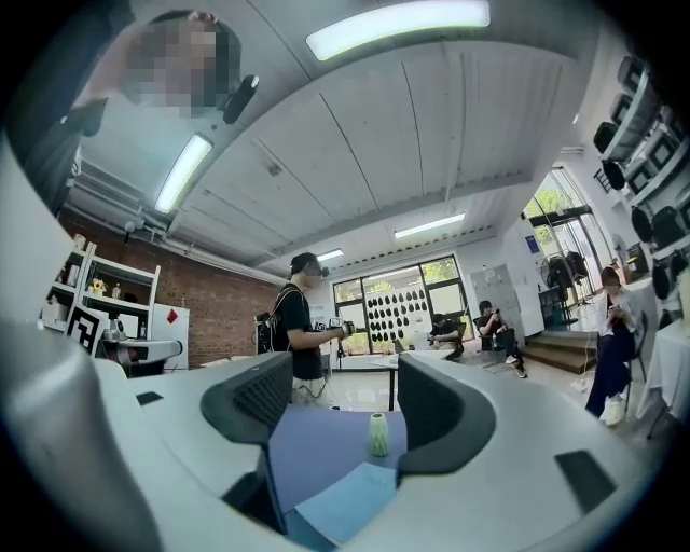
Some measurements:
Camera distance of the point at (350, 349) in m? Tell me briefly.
The point at (350, 349) has a depth from the camera of 4.93 m.
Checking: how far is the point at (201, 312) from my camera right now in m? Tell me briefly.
The point at (201, 312) appears at a camera distance of 2.79 m.
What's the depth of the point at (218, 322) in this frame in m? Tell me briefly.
In this image, the depth of the point at (218, 322) is roughly 3.08 m.
